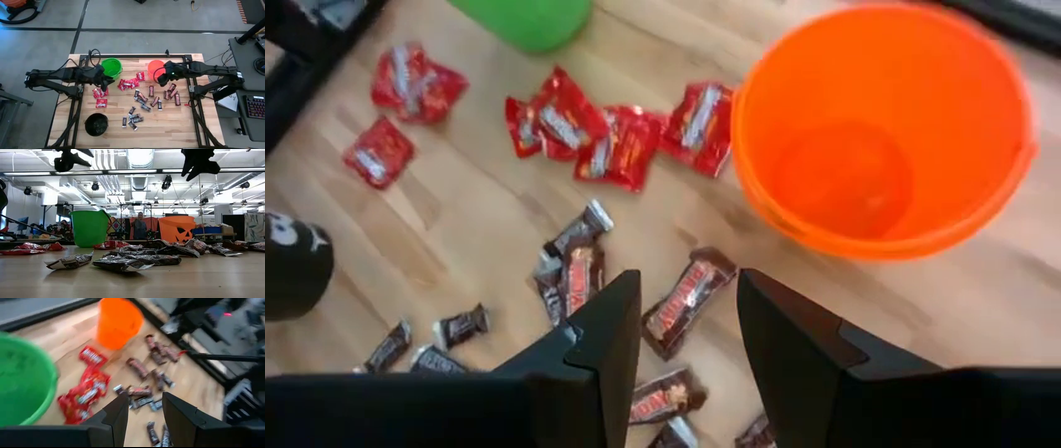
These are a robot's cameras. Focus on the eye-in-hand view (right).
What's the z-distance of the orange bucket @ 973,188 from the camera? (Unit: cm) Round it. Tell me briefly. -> Close to 23 cm.
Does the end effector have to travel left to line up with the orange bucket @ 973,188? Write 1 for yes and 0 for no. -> 0
